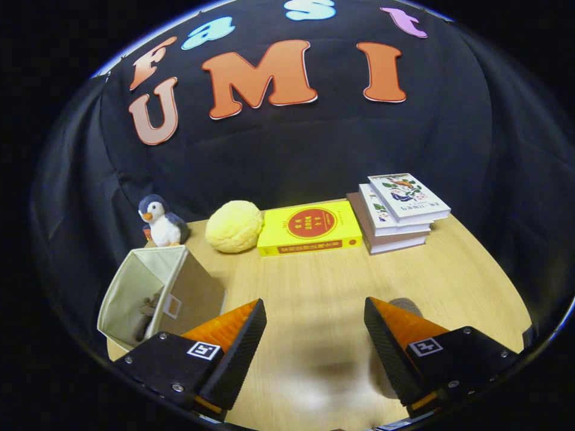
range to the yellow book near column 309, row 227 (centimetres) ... 52.0
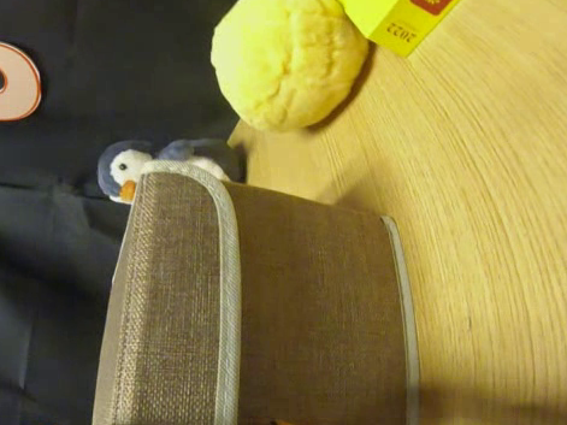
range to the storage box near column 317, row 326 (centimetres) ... 18.4
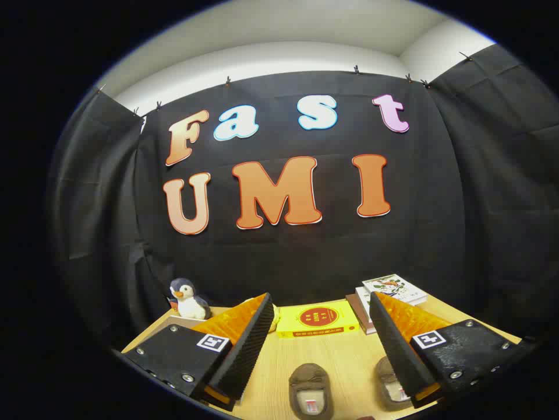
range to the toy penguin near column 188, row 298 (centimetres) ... 60.6
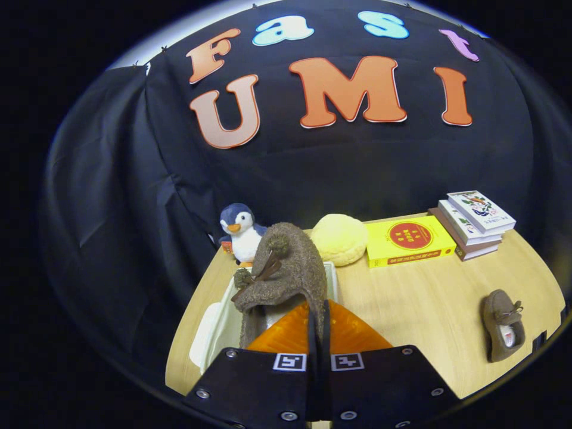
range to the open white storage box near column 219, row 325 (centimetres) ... 25.6
